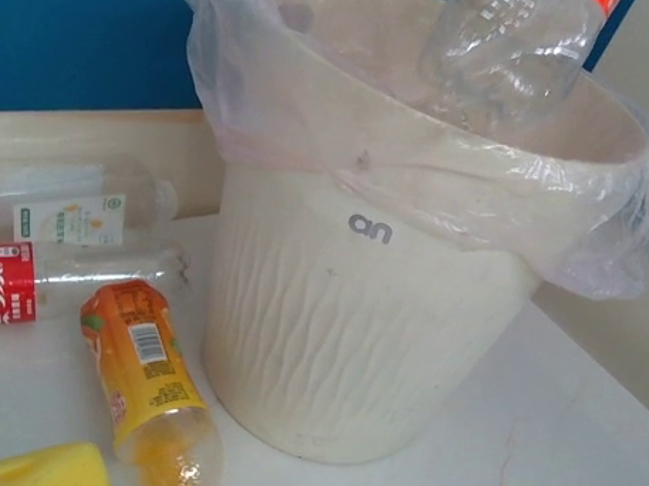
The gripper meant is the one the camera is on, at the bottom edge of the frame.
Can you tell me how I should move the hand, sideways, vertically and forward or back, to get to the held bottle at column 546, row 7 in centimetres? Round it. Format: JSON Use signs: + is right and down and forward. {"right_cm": 6, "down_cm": -7, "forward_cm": 15}
